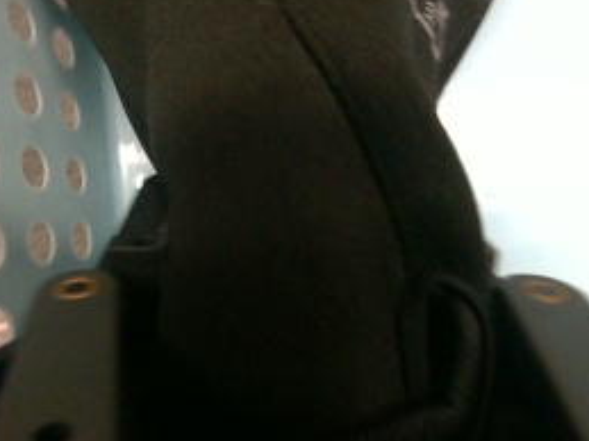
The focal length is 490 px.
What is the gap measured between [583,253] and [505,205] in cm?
2.0

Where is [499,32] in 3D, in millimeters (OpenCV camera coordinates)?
(44, -41, 111)

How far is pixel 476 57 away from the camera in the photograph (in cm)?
11.0

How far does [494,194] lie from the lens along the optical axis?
0.12 m

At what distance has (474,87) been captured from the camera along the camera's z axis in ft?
0.37

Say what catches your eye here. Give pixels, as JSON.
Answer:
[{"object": "black glove", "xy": [303, 198]}]

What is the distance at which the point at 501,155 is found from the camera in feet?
0.39

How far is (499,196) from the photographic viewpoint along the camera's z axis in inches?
4.68

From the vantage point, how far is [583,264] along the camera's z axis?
118 mm

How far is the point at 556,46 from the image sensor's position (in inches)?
4.68

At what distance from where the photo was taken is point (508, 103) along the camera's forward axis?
119 millimetres

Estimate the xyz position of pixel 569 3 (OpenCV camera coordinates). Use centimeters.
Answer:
(6.3, -5.0, 11.9)
